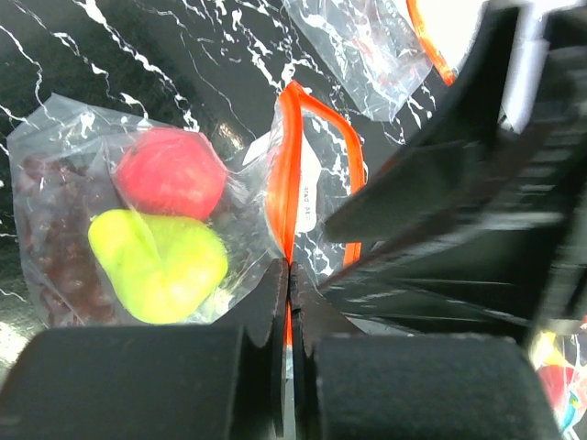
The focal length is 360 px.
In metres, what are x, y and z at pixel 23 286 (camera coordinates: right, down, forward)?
(-0.219, 0.051, 0.285)

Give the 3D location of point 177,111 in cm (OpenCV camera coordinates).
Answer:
(-11.4, -10.9, 34.7)

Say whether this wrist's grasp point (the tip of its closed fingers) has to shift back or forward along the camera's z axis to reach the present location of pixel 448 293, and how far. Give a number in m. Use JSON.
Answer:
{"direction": "back", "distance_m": 0.023}

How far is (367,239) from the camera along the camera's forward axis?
18.8 centimetres

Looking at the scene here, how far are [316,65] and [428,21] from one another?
7.57 inches

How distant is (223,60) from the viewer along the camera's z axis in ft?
1.215

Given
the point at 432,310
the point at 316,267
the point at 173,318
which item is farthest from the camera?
the point at 316,267

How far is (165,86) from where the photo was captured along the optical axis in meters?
0.341

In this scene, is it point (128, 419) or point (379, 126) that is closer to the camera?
point (128, 419)

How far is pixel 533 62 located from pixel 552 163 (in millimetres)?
51

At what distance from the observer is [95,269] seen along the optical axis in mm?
307

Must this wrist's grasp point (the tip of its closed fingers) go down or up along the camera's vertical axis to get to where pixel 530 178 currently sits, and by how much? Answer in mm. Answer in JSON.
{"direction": "up", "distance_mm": 30}

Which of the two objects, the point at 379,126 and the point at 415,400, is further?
the point at 379,126

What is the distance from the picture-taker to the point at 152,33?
0.335 meters

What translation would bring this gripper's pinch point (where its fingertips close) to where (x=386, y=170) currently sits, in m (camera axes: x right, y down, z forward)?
(0.044, -0.044, 0.014)

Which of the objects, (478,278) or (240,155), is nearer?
(478,278)

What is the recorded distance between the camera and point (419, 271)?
0.402 ft

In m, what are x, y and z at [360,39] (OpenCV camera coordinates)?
(0.085, -0.237, 0.458)

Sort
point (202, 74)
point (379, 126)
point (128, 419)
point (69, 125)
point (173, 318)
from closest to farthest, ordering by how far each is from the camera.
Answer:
point (128, 419) → point (173, 318) → point (69, 125) → point (202, 74) → point (379, 126)

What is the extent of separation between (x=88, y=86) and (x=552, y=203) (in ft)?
1.141

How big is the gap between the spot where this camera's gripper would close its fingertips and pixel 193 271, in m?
0.113

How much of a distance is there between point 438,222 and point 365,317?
0.055 meters

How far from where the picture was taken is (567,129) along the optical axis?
0.075 m

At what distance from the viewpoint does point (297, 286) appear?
0.112 m

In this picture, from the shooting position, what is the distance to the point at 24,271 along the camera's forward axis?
11.22 inches

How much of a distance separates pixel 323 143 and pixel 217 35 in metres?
0.164

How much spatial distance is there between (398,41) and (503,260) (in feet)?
1.527
